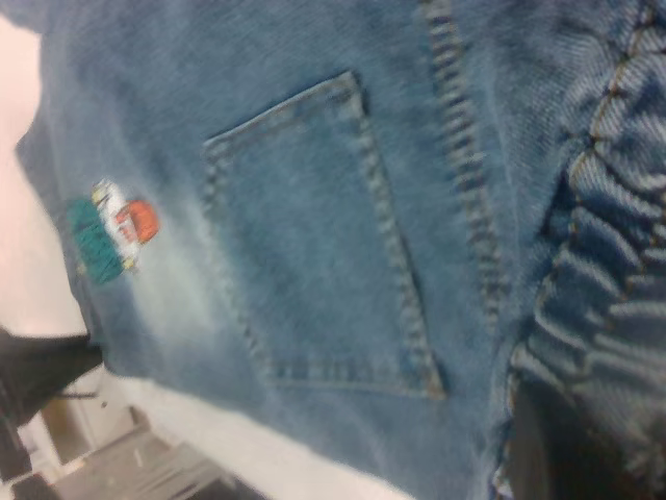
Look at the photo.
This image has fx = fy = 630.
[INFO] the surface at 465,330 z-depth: 183 mm
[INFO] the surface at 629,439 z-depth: 116 mm
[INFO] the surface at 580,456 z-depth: 95 mm
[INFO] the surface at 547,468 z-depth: 92 mm
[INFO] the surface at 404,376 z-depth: 211 mm
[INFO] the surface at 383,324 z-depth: 212 mm
